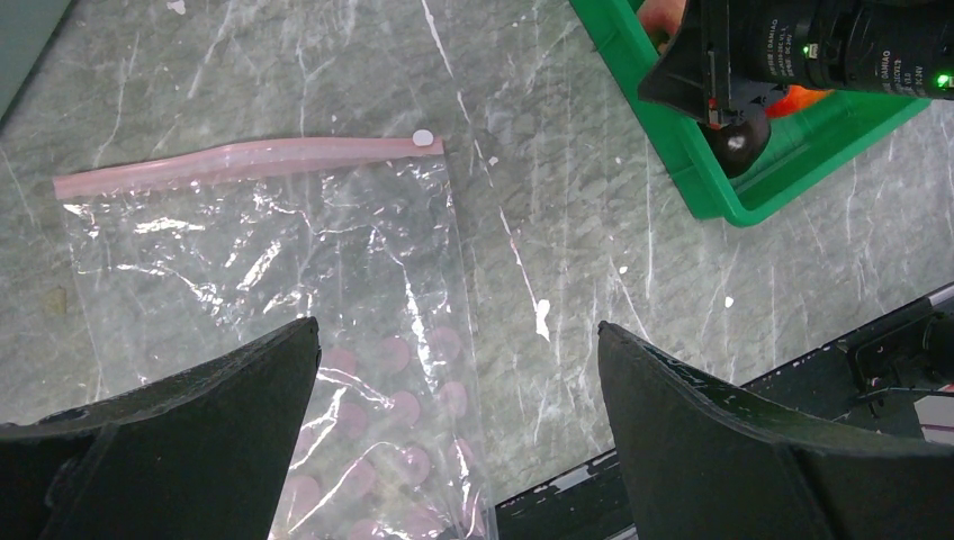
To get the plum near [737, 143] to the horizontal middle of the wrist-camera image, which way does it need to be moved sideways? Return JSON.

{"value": "left"}

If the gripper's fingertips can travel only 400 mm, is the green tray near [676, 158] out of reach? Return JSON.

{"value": false}

